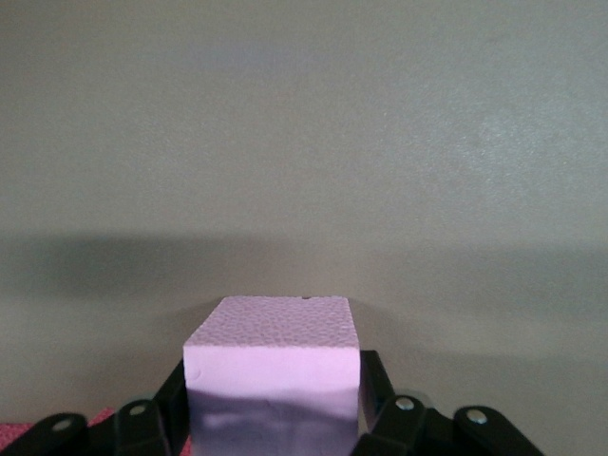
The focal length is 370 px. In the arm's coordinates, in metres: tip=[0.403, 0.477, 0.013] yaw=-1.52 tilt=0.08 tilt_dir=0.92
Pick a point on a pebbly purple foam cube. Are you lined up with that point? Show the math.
Pebbly purple foam cube: at (271, 363)
Where the gripper would land: (281, 363)
Offset right in the image ~ 0.002 m
Offset up in the image ~ 0.020 m
Image right, in the arm's axes = (cos(yaw), sin(yaw)) = (cos(-1.52), sin(-1.52)) = (0.051, -0.999)
Image up, in the arm's axes = (-sin(yaw), cos(yaw)) = (0.999, 0.051)
Move = offset right * image right + offset up * image up = 0.002 * (0.051, -0.999) + 0.020 * (0.999, 0.051) = (0.020, -0.001) m
Goal = tip + move = (0.403, 0.477) + (0.020, -0.001) = (0.423, 0.476) m
Length of the move = sqrt(0.020**2 + (-0.001)**2) = 0.02002 m
Lined up (within 0.02 m)? 0.02002 >= 0.02, so no
